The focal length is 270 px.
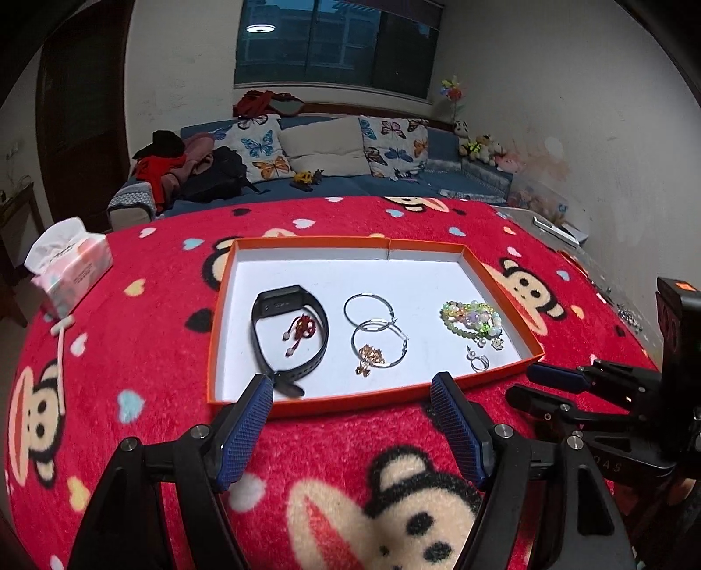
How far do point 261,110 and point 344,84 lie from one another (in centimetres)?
111.6

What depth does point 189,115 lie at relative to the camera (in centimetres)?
120.8

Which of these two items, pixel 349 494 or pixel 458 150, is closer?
pixel 349 494

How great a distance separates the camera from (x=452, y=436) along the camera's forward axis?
0.087 m

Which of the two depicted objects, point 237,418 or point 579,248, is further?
point 579,248

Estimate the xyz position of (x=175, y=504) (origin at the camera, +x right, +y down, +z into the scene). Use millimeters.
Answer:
(-118, 134, 114)

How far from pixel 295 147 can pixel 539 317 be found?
1.668 metres

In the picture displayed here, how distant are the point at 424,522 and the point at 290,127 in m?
1.845

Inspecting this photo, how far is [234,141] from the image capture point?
128.2cm

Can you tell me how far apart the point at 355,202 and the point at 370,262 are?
0.632ft

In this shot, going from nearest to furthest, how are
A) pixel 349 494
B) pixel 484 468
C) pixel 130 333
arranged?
pixel 484 468, pixel 349 494, pixel 130 333

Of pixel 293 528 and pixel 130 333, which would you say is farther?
pixel 130 333

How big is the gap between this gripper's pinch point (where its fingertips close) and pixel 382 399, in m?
0.063

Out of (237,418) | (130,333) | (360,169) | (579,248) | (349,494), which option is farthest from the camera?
(360,169)

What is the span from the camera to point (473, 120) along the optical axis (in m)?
1.918

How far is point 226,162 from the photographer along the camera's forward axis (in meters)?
1.168

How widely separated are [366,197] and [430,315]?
0.303m

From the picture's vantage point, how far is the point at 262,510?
128mm

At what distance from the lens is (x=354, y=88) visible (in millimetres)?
1941

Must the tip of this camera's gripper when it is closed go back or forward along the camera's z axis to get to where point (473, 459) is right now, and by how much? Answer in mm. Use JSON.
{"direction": "back", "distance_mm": 63}

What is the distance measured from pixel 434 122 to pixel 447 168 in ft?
1.647

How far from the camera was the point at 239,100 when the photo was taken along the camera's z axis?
139.7 centimetres

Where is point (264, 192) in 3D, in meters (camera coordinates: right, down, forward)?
(-0.454, -0.588, 1.275)

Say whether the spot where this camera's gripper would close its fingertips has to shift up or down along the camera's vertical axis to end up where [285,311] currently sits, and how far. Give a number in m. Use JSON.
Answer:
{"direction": "up", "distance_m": 0.028}

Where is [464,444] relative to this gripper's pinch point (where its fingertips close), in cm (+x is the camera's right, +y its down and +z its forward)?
(3.8, 1.2, -5.5)

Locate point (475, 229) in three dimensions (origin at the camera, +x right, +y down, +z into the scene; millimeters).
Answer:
(233, -141, 454)

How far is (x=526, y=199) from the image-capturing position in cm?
151.9
